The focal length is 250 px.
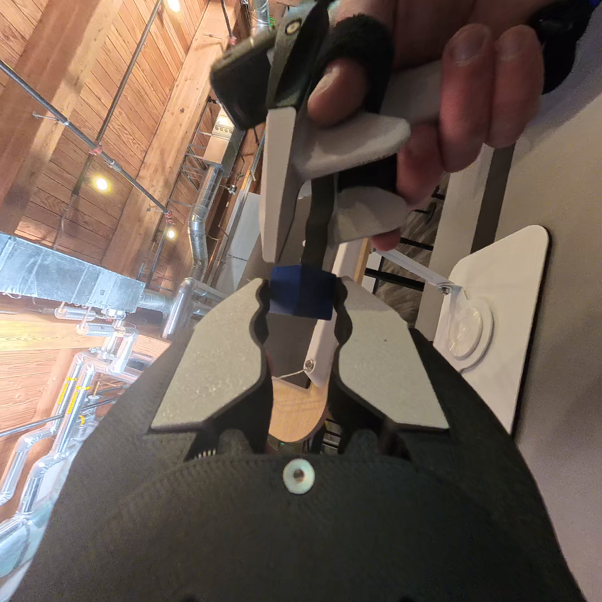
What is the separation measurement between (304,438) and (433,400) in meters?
0.202

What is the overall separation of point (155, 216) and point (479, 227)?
341.3 cm

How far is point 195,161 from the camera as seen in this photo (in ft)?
12.889

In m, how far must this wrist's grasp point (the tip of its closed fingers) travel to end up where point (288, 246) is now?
0.234

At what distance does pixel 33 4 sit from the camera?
1786mm

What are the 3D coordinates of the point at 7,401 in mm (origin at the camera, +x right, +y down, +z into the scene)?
(-2737, 936, 2359)

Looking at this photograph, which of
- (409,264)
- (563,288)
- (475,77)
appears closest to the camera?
(475,77)

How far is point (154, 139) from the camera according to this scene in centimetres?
306.7

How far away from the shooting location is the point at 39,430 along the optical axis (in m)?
2.343

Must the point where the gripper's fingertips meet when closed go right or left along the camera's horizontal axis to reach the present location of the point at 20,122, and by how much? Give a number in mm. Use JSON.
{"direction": "left", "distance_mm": 1916}

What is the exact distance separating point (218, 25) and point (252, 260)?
14.997ft

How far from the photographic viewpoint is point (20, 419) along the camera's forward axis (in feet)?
8.268

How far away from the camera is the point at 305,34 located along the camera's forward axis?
108 mm

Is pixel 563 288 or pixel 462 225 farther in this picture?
pixel 462 225

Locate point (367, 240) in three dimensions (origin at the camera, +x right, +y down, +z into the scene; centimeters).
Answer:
(7.6, -6.9, 28.7)

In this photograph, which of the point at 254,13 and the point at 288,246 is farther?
the point at 254,13

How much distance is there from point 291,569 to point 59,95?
2.841 meters

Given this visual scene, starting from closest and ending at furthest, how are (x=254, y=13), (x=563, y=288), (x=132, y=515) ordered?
(x=132, y=515) < (x=563, y=288) < (x=254, y=13)

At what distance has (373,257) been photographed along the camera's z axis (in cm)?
462.8

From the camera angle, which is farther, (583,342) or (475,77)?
(583,342)

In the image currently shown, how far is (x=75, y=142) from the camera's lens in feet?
7.510

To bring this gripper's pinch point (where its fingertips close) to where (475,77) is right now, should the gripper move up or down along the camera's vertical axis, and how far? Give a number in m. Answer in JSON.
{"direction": "up", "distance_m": 0.083}

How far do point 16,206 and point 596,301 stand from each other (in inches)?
106.58

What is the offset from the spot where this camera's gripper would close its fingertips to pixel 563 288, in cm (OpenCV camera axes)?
(21.2, 0.1, 6.1)

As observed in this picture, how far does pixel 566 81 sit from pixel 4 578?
15.694 feet

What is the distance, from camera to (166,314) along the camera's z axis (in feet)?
10.199

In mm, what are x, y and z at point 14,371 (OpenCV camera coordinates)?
(-2649, 652, 2339)
